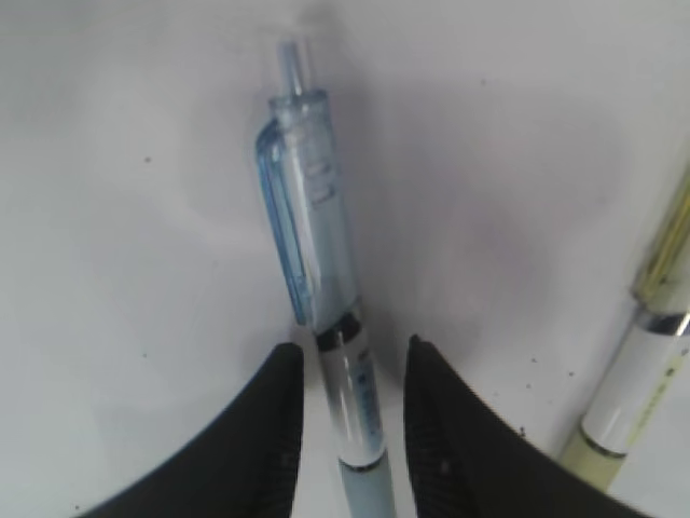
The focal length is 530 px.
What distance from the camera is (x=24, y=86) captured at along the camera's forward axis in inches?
3.90

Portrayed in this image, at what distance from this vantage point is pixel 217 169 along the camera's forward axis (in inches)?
4.16

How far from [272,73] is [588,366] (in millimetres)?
97

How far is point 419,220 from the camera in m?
0.111

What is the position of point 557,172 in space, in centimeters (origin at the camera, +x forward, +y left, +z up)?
(10.8, -4.3, 1.4)

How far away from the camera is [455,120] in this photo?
103mm

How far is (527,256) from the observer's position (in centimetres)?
11.4

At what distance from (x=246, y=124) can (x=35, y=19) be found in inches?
1.59

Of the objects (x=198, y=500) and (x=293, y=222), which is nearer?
(x=198, y=500)

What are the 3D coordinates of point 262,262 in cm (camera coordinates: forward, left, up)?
(11.3, 1.8, -0.5)

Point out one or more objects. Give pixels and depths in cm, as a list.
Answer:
- blue pen (325, 325): 11.1 cm
- white-and-olive pen (647, 357): 11.6 cm

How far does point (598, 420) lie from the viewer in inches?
4.94

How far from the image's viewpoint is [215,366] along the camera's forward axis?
0.403 feet

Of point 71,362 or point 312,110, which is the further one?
point 71,362

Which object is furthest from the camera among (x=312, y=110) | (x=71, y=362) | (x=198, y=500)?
(x=71, y=362)

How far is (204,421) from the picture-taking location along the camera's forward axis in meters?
0.128

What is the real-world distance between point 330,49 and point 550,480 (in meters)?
0.078

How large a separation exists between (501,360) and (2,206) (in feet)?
0.368
